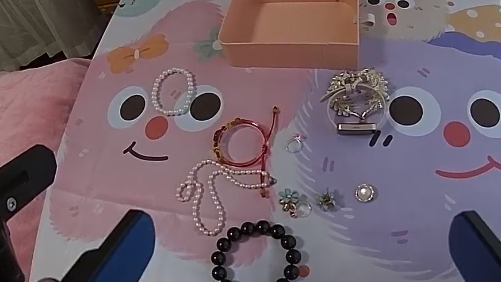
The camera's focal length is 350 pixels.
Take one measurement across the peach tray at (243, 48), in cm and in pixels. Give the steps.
Actual size ~ 18.9 cm
Edges: (222, 23), (358, 23)
Size in the image = 358 - 222 = 136 px
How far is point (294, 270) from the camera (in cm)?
31.8
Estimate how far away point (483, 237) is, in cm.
8.9
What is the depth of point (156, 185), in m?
0.387
